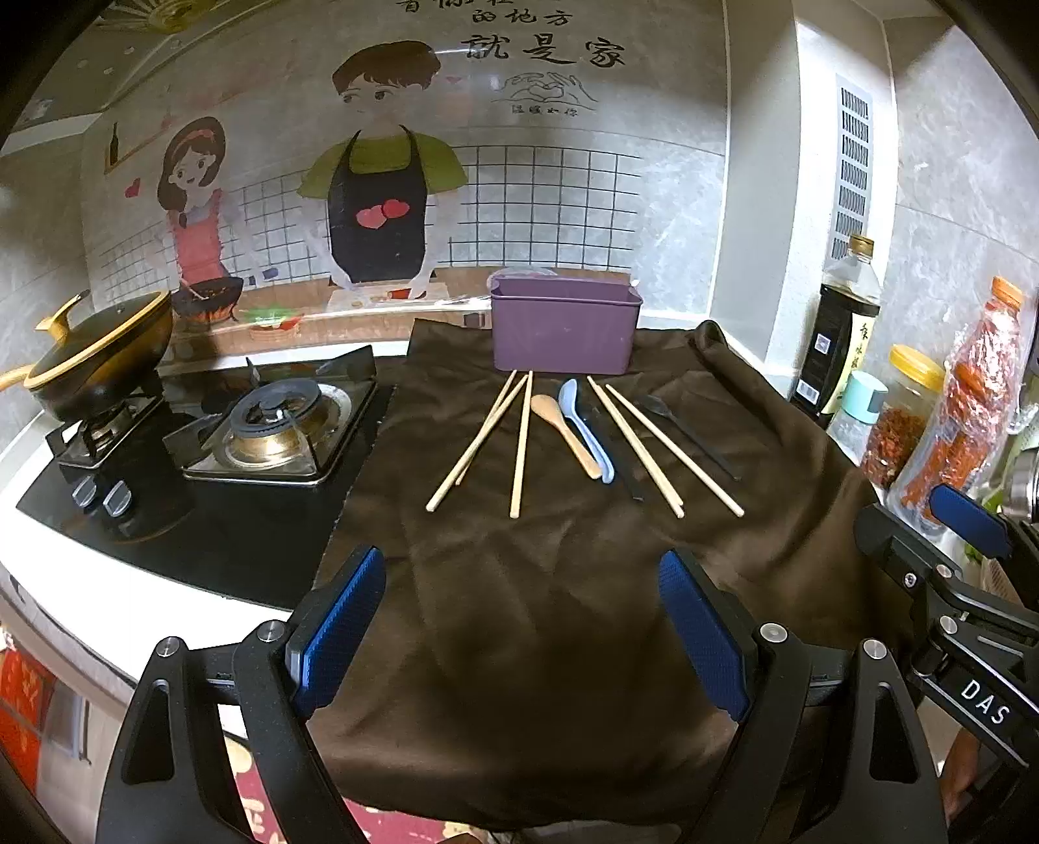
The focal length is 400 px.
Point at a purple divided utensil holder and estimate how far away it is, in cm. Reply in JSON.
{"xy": [550, 323], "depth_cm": 47.5}
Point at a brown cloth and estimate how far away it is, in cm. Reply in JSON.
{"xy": [521, 683], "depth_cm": 19.8}
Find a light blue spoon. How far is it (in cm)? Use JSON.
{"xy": [568, 394], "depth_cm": 42.5}
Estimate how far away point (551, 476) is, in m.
0.350
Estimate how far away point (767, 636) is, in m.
0.067
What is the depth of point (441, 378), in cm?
46.8
